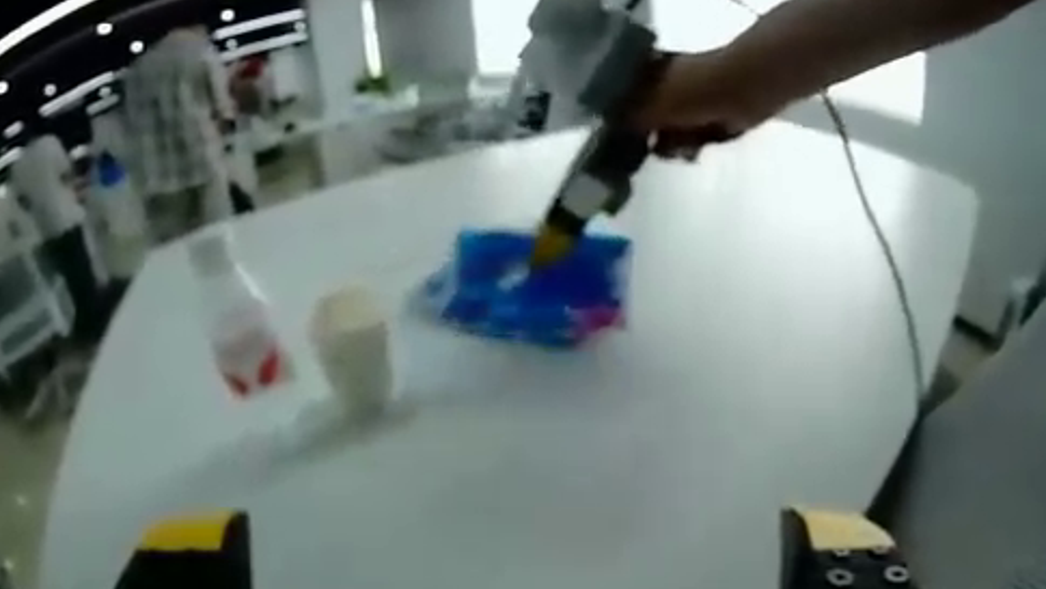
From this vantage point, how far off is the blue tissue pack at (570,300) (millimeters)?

around 318 millimeters

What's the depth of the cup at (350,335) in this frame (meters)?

around 0.310 meters

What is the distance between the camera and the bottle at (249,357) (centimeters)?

around 27.3 centimeters

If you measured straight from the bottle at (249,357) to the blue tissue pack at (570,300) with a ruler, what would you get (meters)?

around 0.226 meters

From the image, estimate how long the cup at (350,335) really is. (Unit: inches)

around 4.0 inches

